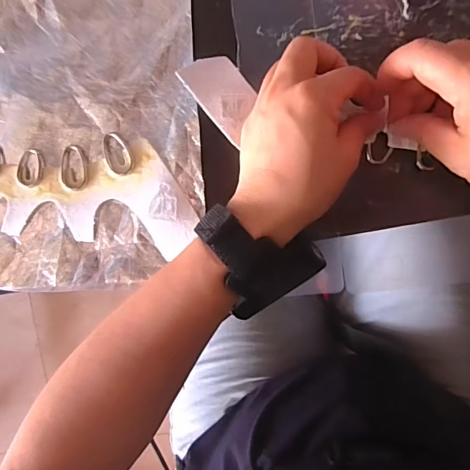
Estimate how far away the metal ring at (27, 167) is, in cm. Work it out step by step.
Edge pixels: (30, 148), (30, 187)
True size ≈ 2.9 cm
Size in pixels = 187 − 148 = 39 px
Focal length ≈ 440 px
Distance from the camera = focal length × true size / size in pixels = 440 × 2.9 / 39 = 32.7 cm
